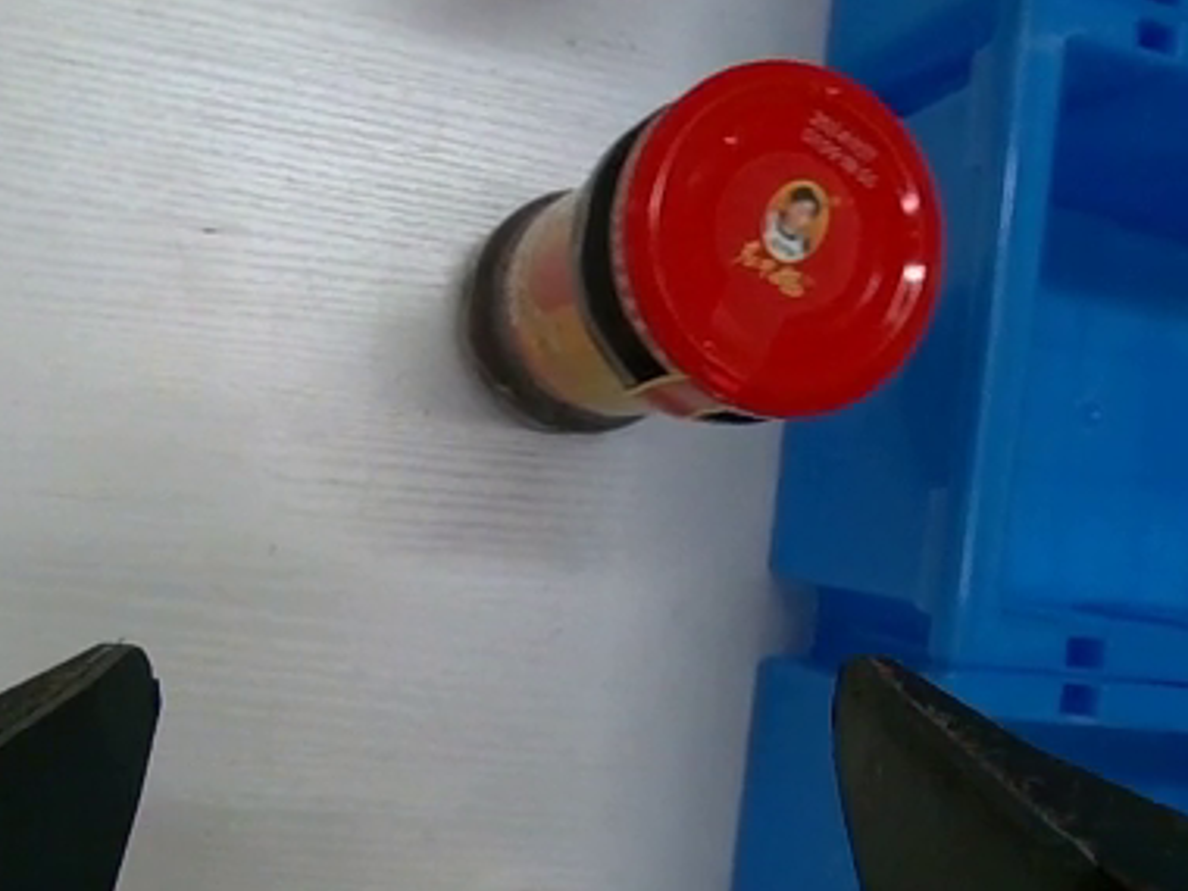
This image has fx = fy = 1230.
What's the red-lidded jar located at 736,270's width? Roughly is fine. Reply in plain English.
Best guess: 6 centimeters.
